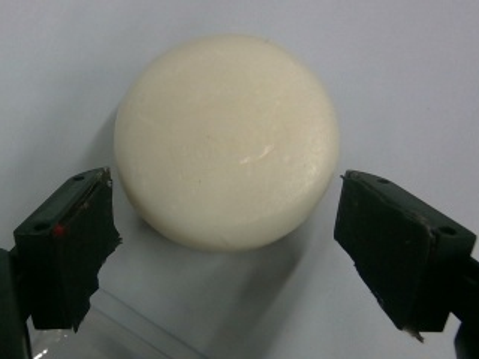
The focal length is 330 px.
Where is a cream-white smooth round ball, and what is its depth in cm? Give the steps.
Pixel: (228, 133)
Endpoints: (161, 233), (289, 54)
Span in the image = sqrt((289 - 161)^2 + (233 - 54)^2) = 220 px
Real span ≈ 6.5 cm
Depth = focal length * real span / span in the image = 330 * 6.5 / 220 = 9.8 cm
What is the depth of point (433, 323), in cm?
6.8
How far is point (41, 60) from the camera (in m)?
0.133
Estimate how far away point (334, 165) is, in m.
0.094
